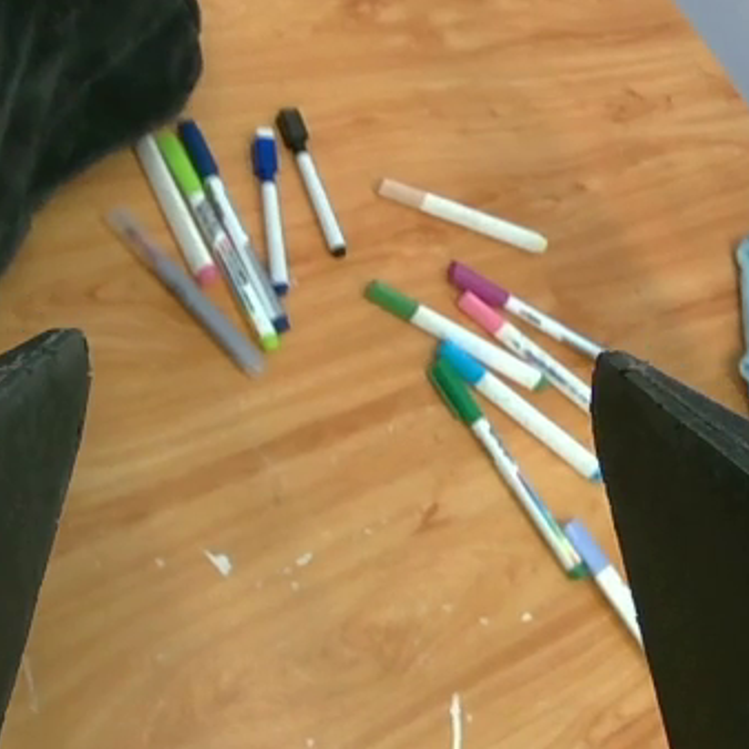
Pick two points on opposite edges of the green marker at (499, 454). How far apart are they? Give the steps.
Actual size ≈ 14.0 cm
Edges: (435, 364), (586, 575)
Size in the image = sqrt((586 - 435)^2 + (575 - 364)^2) = 259 px
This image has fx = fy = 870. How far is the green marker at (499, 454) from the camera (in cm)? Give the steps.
Depth = focal length * actual size / size in the image = 870 * 14.0 / 259 = 47.0 cm
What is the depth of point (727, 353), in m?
0.61
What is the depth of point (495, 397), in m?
0.51
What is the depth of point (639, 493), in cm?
12.2
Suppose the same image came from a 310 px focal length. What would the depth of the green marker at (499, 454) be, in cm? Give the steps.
Depth = focal length * actual size / size in the image = 310 * 14.0 / 259 = 16.8 cm
